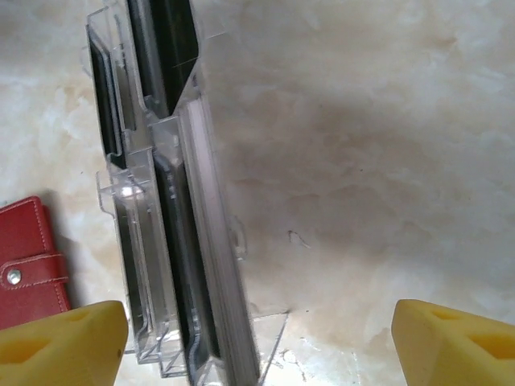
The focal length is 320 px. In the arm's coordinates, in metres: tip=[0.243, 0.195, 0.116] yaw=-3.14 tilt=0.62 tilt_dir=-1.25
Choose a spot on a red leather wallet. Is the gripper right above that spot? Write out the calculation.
Red leather wallet: pixel (33, 268)
Going straight down, the gripper lands at: (295, 275)
Offset right in the picture ≈ -0.183 m
Offset up in the picture ≈ 0.001 m
Picture right, in the arm's axes = (cos(yaw), sin(yaw)) = (cos(-3.14), sin(-3.14)) = (-1.000, -0.002)
Picture up, in the arm's axes = (-sin(yaw), cos(yaw)) = (0.002, -1.000)
Move = offset right × picture right + offset up × picture up = -0.183 × (-1.000, -0.002) + 0.001 × (0.002, -1.000) = (0.183, -0.001) m
Target = tip + move = (0.243, 0.195) + (0.183, -0.001) = (0.426, 0.194) m
Distance to move = √(0.183² + (-0.001)²) = 0.183 m
Lined up (within 0.02 m)? 0.183 ≥ 0.02, so no
